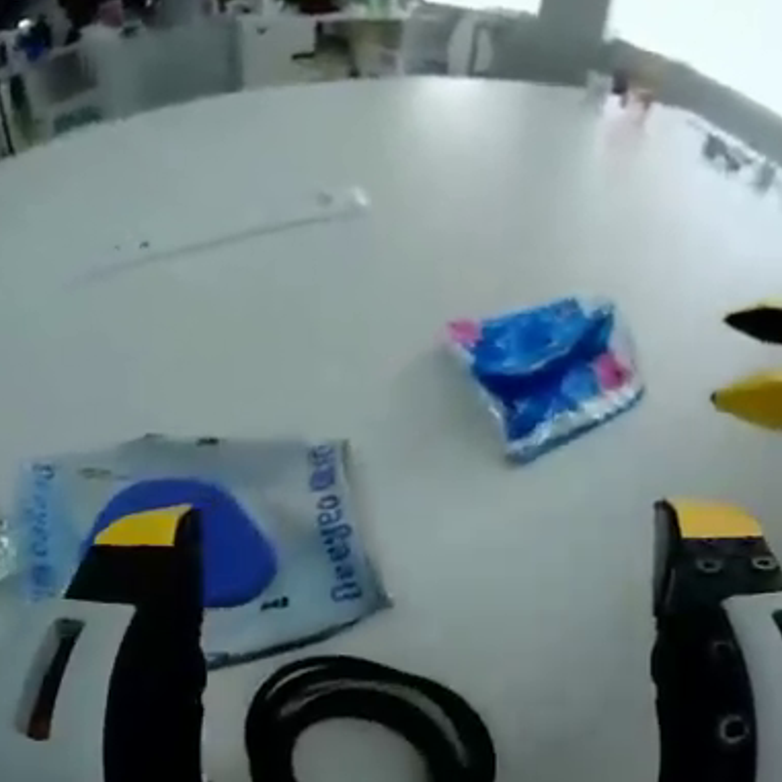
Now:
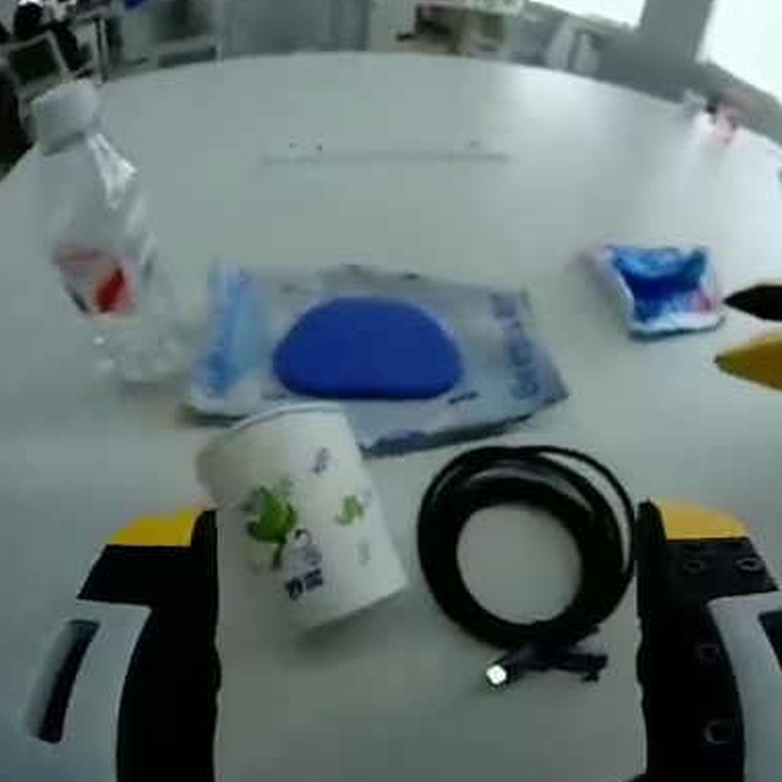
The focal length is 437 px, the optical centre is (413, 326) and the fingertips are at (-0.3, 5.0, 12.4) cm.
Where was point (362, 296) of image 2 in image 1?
[159, 478]
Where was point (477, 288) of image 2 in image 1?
[291, 444]
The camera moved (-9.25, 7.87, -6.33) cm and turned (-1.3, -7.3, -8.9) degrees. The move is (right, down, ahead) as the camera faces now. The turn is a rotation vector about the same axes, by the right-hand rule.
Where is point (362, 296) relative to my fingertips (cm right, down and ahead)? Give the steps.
Same point in image 1: (159, 478)
Lens distortion: too large to triangulate
Estimated depth ≈ 28.9 cm
Right of the camera = (x − centre x) × depth / focal length = (362 − 413) × 28.9 / 437 = -3.4 cm
Down from the camera = (y − centre y) × depth / focal length = (296 − 326) × 28.9 / 437 = -2.0 cm
From the fingertips = (right, down, depth) − fingertips = (-3.4, -2.0, 28.9) − (-0.3, 5.0, 12.4) = (-3.1, -7.0, 16.5) cm
If I closed now, would that point be between the fingertips? no
